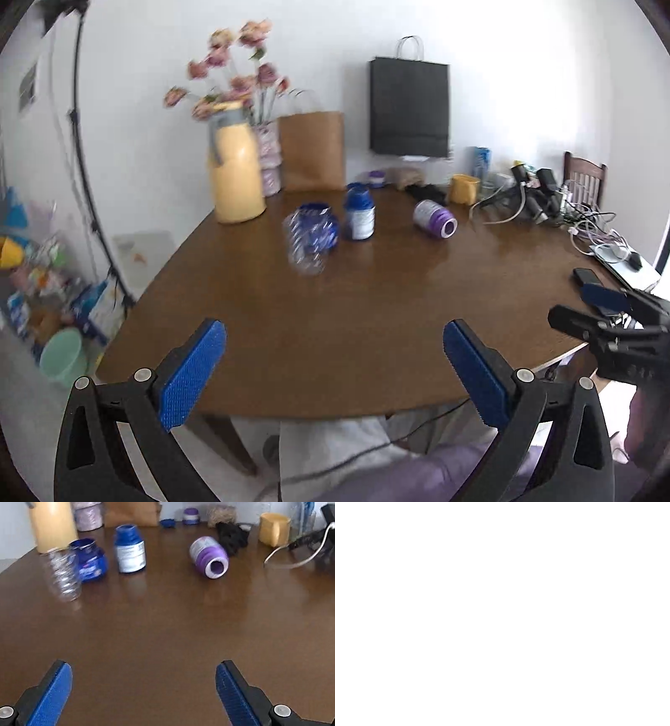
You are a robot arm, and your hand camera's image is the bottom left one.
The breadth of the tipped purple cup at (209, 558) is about 69mm.
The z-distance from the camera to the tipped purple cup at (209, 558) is 438mm.
